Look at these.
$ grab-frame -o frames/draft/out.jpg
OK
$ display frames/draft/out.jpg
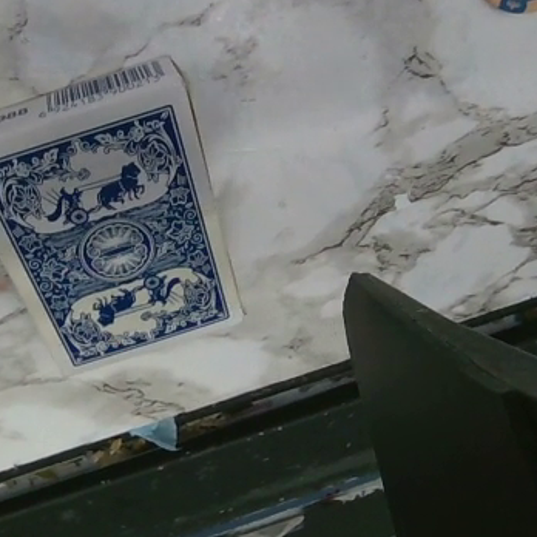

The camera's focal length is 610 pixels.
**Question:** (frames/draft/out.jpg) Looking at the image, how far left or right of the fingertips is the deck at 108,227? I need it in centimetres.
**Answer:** 1.7 cm left

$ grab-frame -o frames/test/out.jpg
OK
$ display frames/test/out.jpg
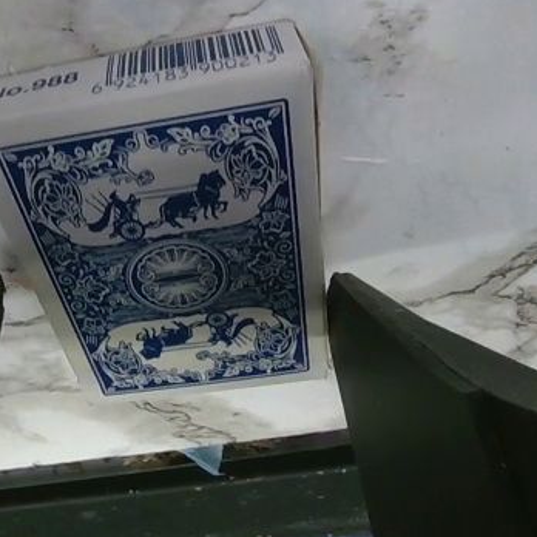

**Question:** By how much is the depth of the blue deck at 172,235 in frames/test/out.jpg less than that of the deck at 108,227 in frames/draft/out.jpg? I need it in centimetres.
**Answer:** 5.1 cm

